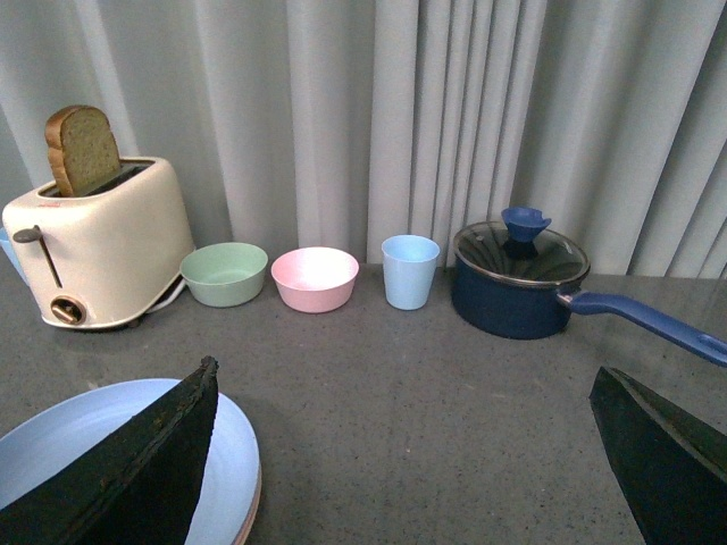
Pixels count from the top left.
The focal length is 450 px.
1. Which of the two, pixel 661,400 or the lidded dark blue pot at 517,278, is further from the camera?
lidded dark blue pot at 517,278
2. Which of the two, pixel 269,192 or pixel 99,361, is further from the camera?
pixel 269,192
3. Which of the two, pixel 613,241 or pixel 168,340, is further from the camera?
pixel 613,241
4. I'd like the distance from the camera to pixel 183,21. Report lengths in meters. Roughly is fine.
0.56
5. Pixel 117,253 — depth in meters? Roughly is fine.
0.51
6. If I drew a straight line from pixel 613,241 to the lidded dark blue pot at 517,278, how long would it be in meters? Roughly is fine.
0.26
7. how far between pixel 661,400 and pixel 117,253
Report lengths in meters. Roughly is fine.
0.54
8. If you measured straight from pixel 183,21 to pixel 269,192 with a ruler, what would you get in meters? Roughly is fine.
0.24
